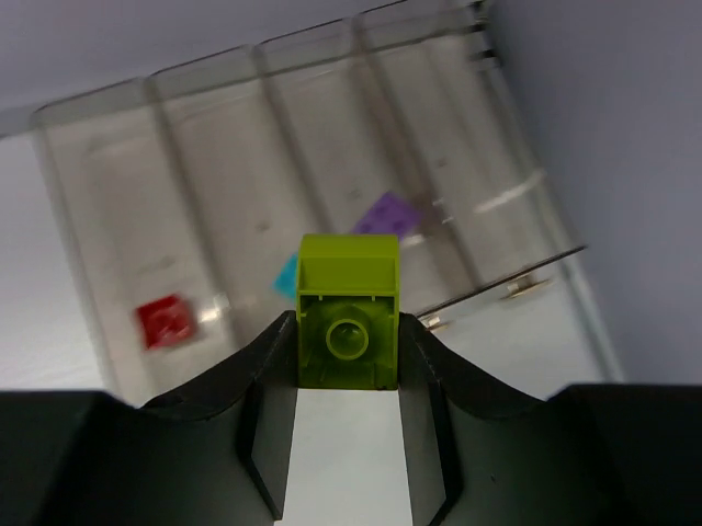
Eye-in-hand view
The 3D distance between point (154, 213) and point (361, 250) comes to 26.3 centimetres.
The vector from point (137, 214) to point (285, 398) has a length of 27.8 centimetres.
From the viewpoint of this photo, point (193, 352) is 31.9 centimetres away.
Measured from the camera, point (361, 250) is 13.0 centimetres away.
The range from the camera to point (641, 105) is 29.0 centimetres.
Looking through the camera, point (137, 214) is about 33.7 centimetres away.
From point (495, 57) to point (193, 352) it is 38.0 centimetres.
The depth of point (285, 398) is 11.4 centimetres.
